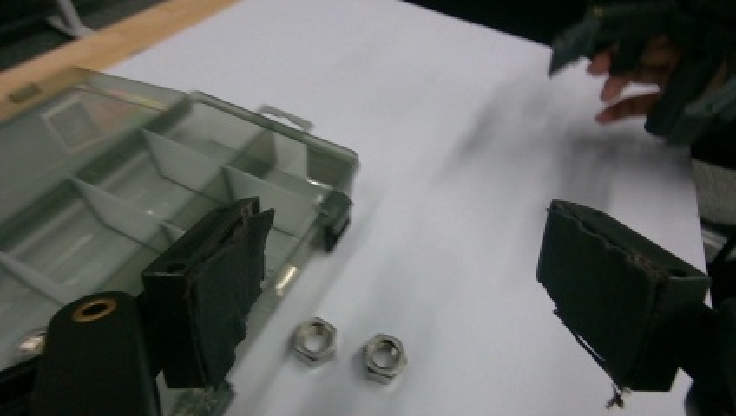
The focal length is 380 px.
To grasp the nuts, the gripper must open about 0.9 inches.
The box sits 9.5 inches from the camera.
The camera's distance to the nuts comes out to 7.9 inches.
